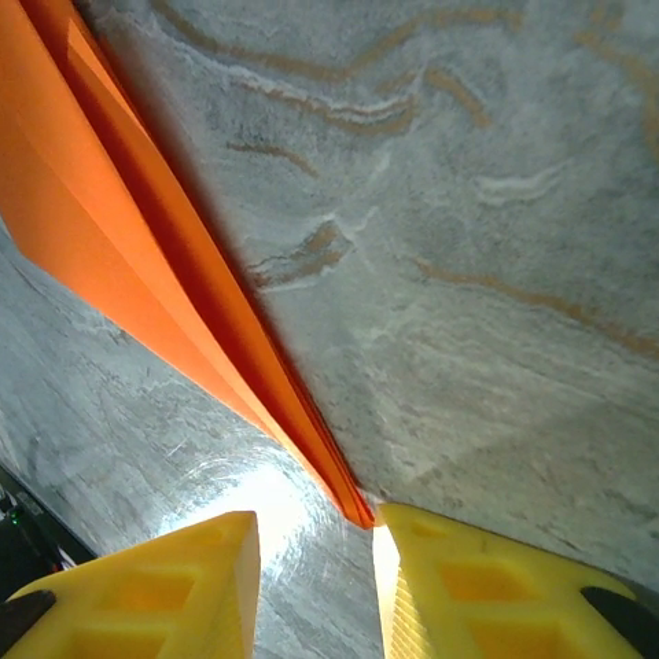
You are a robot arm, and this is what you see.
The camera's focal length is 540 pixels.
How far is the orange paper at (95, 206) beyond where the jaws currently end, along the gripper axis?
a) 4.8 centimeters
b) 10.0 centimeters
a
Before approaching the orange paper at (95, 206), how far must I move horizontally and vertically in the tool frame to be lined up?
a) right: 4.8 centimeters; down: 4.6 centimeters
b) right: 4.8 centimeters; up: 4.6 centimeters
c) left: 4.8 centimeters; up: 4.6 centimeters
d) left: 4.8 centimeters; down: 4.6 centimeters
c
